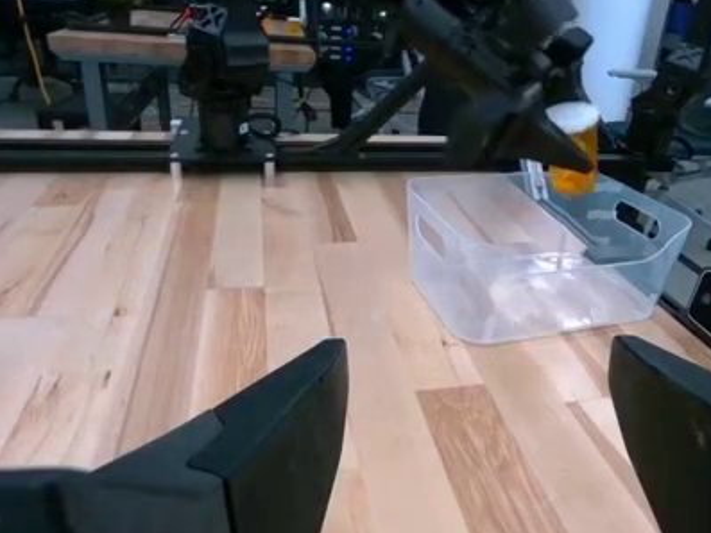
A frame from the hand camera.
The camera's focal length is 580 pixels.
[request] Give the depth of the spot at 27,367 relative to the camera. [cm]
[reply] About 38.4 centimetres.
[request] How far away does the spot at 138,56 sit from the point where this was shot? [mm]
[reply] About 1837 millimetres.
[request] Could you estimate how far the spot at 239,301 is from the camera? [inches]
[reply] About 18.1 inches.
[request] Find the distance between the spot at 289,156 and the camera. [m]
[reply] About 0.746 metres.
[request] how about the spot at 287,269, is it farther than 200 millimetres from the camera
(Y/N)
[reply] Y.
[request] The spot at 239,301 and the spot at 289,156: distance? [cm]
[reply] About 33.0 centimetres.
